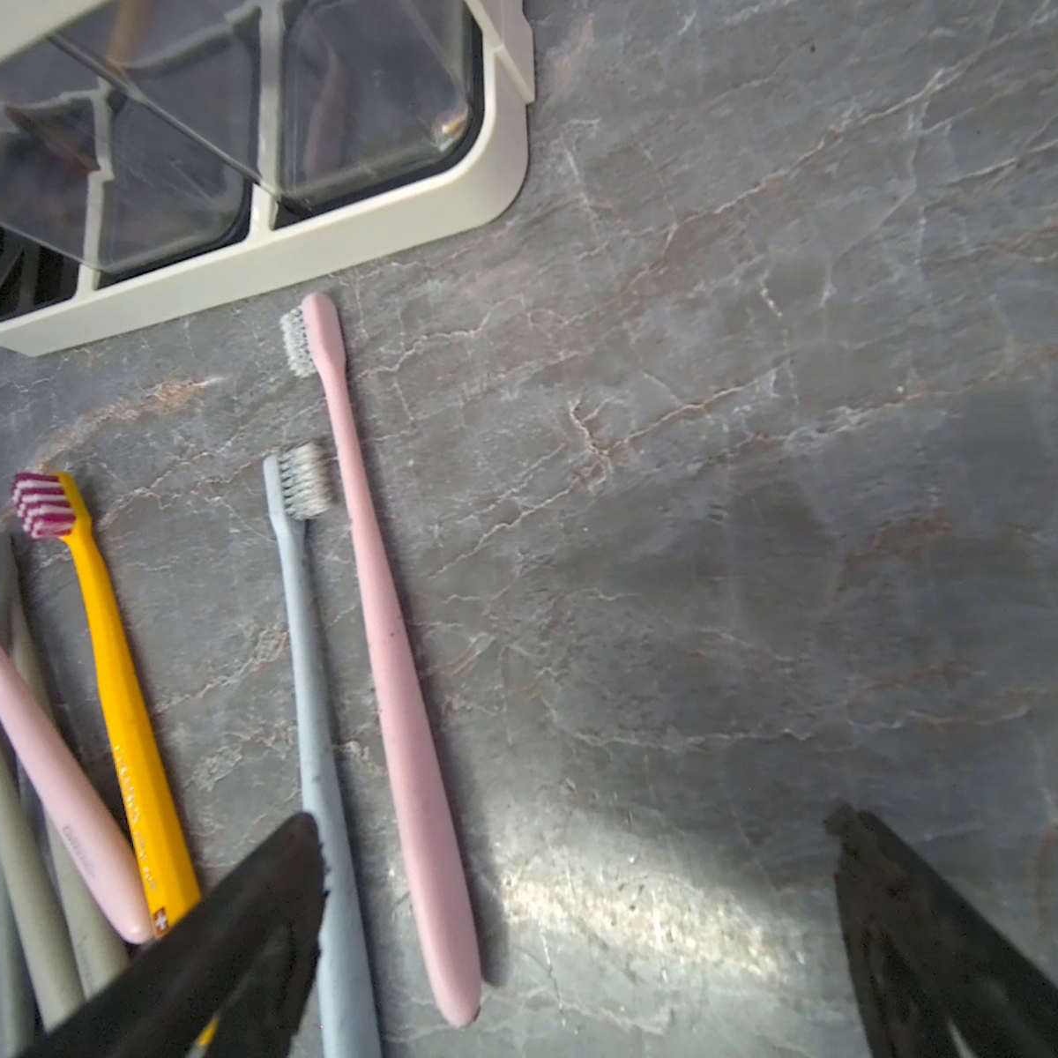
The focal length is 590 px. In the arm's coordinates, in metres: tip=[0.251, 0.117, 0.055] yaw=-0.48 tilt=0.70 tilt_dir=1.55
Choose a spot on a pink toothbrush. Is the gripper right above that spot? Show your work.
Pink toothbrush: pixel (439, 894)
Going straight down, the gripper lands at: (647, 779)
Error right in the image ≈ -0.048 m
Error up in the image ≈ -0.026 m
Image right, in the arm's axes = (cos(yaw), sin(yaw)) = (cos(-0.48), sin(-0.48)) = (0.887, -0.462)
Image up, in the arm's axes = (-sin(yaw), cos(yaw)) = (0.462, 0.887)
Move = error right · image right + error up · image up = -0.048 · (0.887, -0.462) + (-0.026) · (0.462, 0.887) = (-0.055, -0.001) m
Target = tip + move = (0.251, 0.117) + (-0.055, -0.001) = (0.196, 0.116) m
Distance to move = √((-0.055)² + (-0.001)²) = 0.055 m
Lined up (within 0.02 m)? 0.055 ≥ 0.02, so no
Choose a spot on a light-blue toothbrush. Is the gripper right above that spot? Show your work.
Light-blue toothbrush: pixel (298, 479)
Going straight down, the gripper lands at: (647, 779)
Error right in the image ≈ -0.101 m
Error up in the image ≈ 0.070 m
Image right, in the arm's axes = (cos(yaw), sin(yaw)) = (cos(-0.48), sin(-0.48)) = (0.887, -0.462)
Image up, in the arm's axes = (-sin(yaw), cos(yaw)) = (0.462, 0.887)
Move = error right · image right + error up · image up = -0.101 · (0.887, -0.462) + 0.070 · (0.462, 0.887) = (-0.057, 0.109) m
Target = tip + move = (0.251, 0.117) + (-0.057, 0.109) = (0.194, 0.226) m
Distance to move = √((-0.057)² + 0.109²) = 0.123 m
Lined up (within 0.02 m)? 0.123 ≥ 0.02, so no
